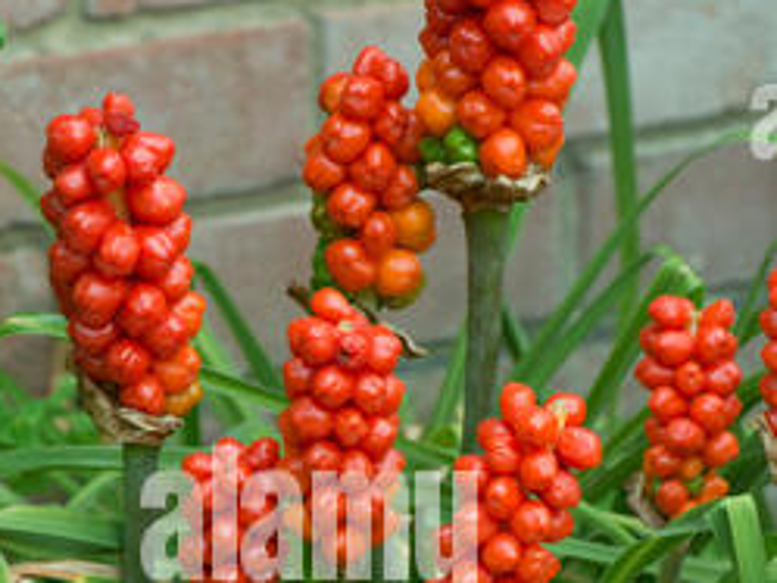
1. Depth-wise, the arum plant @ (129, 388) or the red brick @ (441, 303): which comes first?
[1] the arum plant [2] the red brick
[1]
